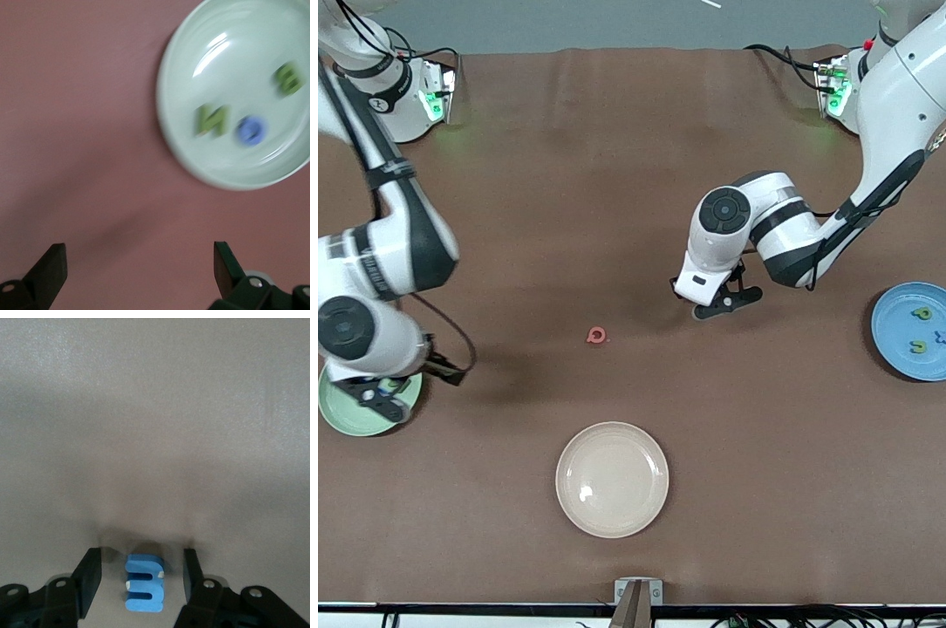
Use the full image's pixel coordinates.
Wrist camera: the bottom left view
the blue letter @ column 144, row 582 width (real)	0.9 in
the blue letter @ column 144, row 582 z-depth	6.0 in
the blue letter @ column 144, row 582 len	1.5 in
